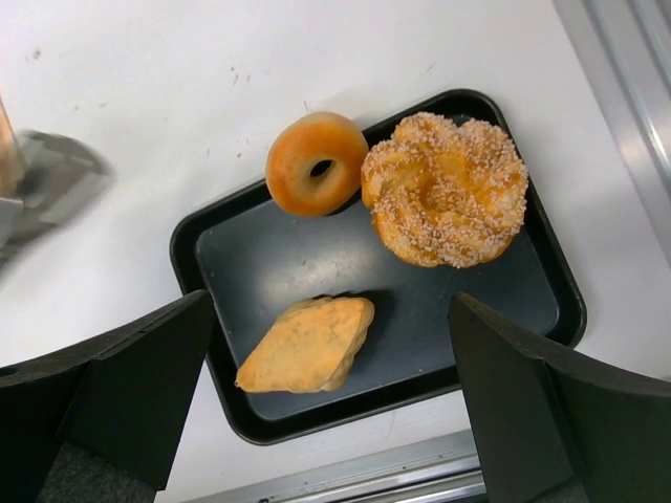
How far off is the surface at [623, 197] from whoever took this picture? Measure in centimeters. approximately 33.5 centimeters
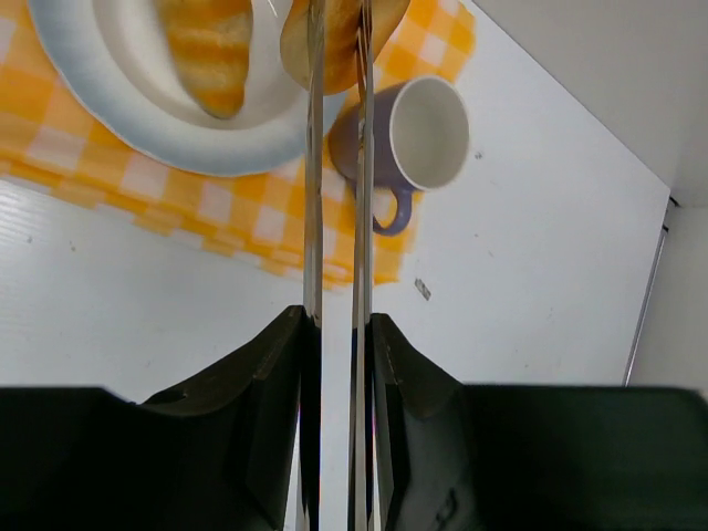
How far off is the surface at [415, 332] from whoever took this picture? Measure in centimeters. approximately 47.4 centimeters
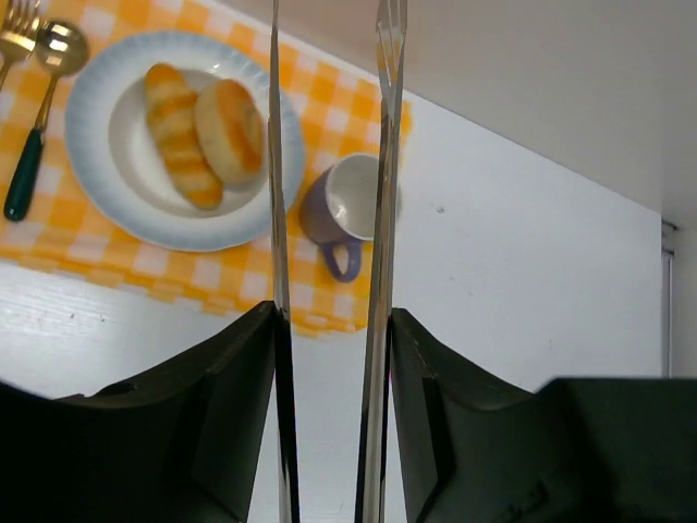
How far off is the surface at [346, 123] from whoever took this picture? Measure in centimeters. approximately 48.8 centimeters
